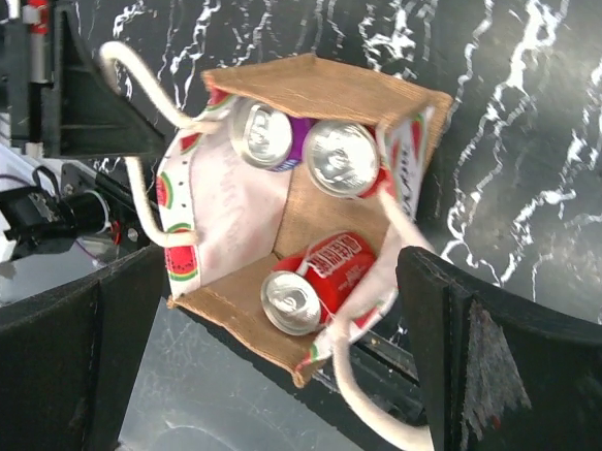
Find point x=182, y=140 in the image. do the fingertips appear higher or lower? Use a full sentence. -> In the image, the fingertips appear lower than point x=182, y=140.
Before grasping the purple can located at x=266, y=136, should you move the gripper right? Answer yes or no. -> no
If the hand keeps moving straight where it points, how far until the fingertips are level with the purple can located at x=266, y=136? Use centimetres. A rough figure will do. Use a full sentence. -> The remaining forward travel before the fingers are even with the purple can located at x=266, y=136 is 15 centimetres.
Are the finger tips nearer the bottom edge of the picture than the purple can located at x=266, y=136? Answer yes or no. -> Yes.
